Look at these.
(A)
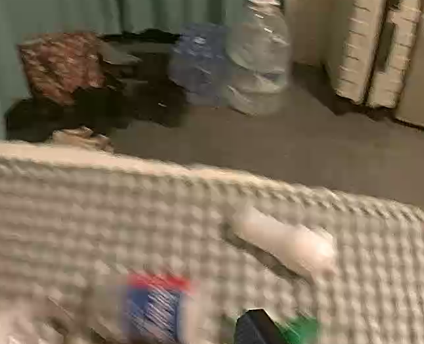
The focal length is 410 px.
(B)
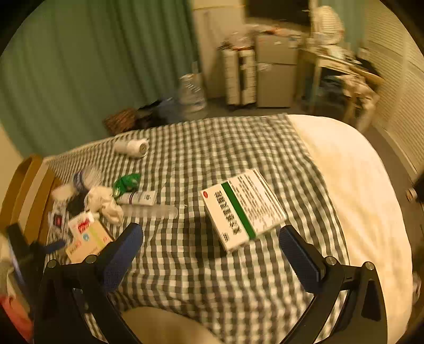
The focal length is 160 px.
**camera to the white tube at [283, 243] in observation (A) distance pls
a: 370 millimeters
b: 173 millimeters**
a

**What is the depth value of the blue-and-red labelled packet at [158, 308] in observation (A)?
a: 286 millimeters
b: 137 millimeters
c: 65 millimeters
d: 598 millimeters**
a

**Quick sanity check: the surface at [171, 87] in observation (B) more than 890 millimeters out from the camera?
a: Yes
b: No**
a

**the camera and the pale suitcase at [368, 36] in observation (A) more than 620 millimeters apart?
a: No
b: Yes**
b

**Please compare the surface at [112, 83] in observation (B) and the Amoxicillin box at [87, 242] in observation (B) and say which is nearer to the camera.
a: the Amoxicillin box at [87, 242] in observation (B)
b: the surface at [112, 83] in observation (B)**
a

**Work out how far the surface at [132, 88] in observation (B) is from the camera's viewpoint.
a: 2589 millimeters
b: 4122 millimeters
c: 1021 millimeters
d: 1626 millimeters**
d

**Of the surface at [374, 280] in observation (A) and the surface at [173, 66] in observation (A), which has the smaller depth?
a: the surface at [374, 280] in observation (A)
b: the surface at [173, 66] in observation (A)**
a

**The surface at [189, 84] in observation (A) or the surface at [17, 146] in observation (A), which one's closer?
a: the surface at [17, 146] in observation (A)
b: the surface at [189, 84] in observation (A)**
a

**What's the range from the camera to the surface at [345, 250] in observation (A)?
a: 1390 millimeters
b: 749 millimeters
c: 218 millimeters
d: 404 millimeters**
d

